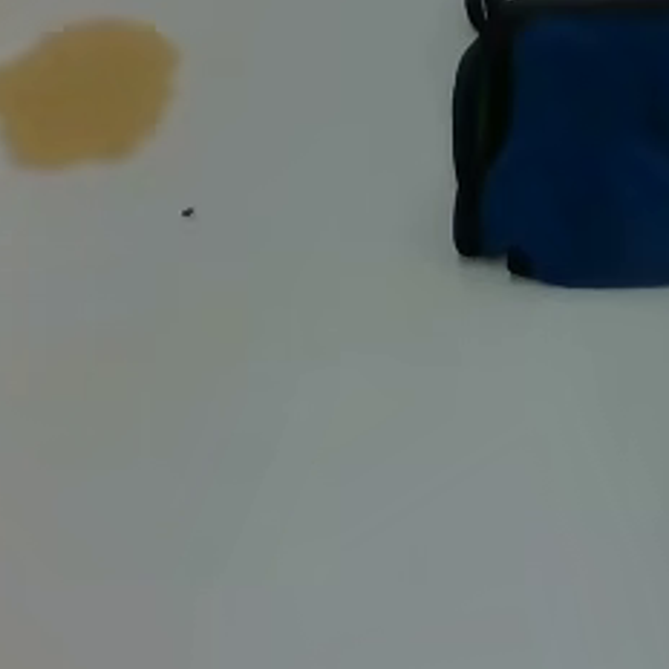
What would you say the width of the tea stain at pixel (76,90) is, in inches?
2.7 inches
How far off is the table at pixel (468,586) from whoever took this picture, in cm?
52.7 centimeters
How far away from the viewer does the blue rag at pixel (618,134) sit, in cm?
59.4 centimeters
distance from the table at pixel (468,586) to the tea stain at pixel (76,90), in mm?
249 millimeters
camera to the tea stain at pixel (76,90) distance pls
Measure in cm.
64.1 centimeters
